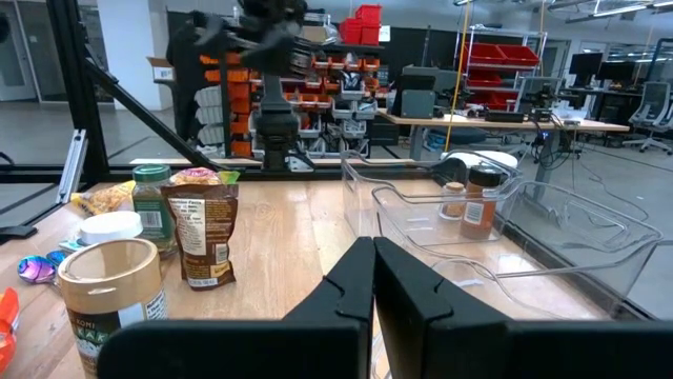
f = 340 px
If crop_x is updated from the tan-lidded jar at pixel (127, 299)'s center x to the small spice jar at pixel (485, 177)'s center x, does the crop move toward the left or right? Right.
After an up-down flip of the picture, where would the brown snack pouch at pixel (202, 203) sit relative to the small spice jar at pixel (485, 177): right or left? Left.
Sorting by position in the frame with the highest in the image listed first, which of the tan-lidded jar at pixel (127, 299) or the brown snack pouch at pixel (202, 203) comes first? The brown snack pouch.
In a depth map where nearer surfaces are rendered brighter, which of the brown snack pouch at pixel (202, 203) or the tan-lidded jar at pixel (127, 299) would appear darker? The brown snack pouch.
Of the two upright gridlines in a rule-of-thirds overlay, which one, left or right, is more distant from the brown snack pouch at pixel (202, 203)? Right.
